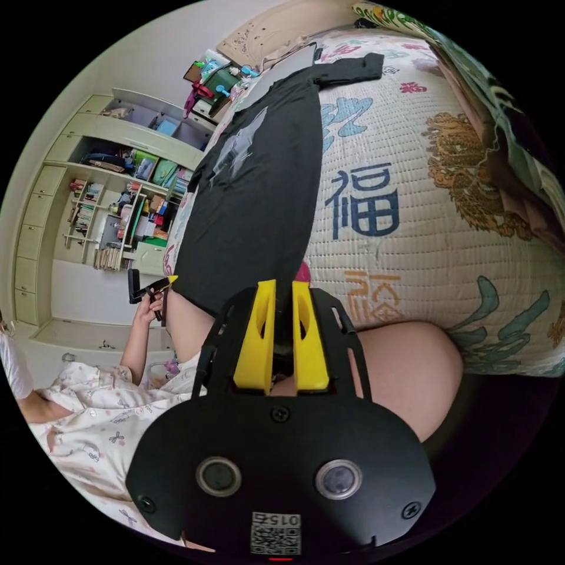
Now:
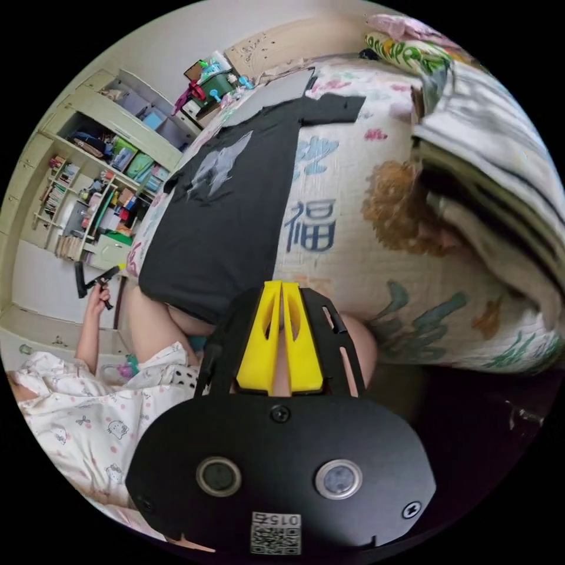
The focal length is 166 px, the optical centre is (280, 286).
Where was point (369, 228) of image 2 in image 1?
[446, 198]
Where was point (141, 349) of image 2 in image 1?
[182, 349]
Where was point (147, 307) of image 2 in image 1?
[182, 310]
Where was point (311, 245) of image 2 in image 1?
[367, 228]
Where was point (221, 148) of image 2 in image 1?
[238, 130]
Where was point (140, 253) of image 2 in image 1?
[174, 256]
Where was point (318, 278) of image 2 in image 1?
[382, 275]
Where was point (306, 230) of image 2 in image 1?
[358, 207]
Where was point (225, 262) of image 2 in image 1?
[255, 259]
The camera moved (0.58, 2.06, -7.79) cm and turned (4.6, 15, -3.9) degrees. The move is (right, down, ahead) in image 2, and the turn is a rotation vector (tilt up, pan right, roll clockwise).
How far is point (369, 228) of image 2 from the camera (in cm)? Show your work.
Same point in image 1: (446, 198)
Lens distortion: too large to triangulate
Depth by eye ≈ 23.7 cm
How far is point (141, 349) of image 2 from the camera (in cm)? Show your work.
Same point in image 1: (182, 349)
Lens distortion: too large to triangulate
Depth by eye ≈ 48.8 cm
